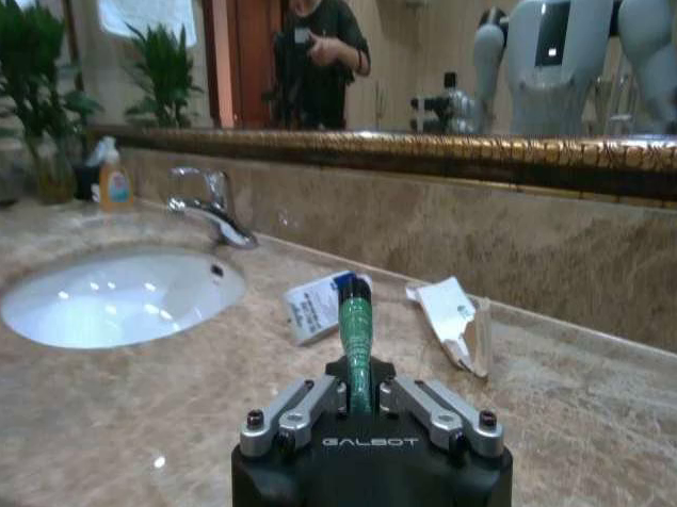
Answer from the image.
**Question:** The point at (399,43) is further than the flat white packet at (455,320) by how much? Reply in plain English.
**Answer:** Just about 222.3 cm.

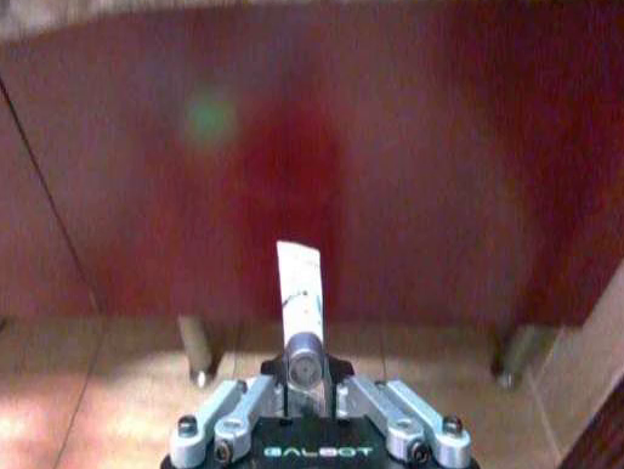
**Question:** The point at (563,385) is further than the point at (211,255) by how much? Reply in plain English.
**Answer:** Just about 13.1 cm.

